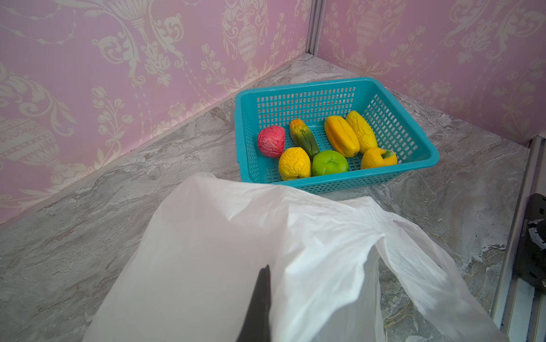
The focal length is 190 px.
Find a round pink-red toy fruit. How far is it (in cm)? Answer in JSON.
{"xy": [272, 134], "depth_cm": 42.5}
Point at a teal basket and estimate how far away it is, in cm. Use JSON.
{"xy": [266, 107], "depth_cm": 47.8}
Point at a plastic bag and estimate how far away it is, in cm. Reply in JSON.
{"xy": [310, 248], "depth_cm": 7.6}
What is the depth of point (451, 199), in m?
0.40
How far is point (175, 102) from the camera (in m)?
0.53
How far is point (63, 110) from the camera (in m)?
0.38
